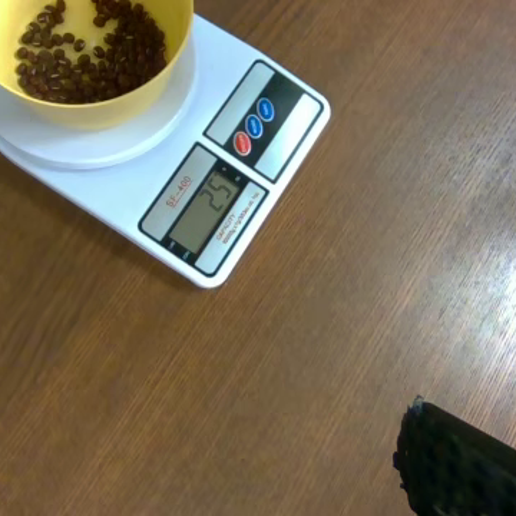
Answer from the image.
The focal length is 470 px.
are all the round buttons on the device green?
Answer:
no, two of them are blue and one is red.
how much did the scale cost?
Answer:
can't tell from the photo
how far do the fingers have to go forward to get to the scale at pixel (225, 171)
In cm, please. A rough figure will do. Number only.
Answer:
22
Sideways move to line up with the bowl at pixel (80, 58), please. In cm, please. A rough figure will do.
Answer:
left by 7
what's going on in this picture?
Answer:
a white digital kitchen scale sits on a brown wood-grain table with a yellow bowl of small dark brown beans on it, and a black object pokes in at the bottom right corner.
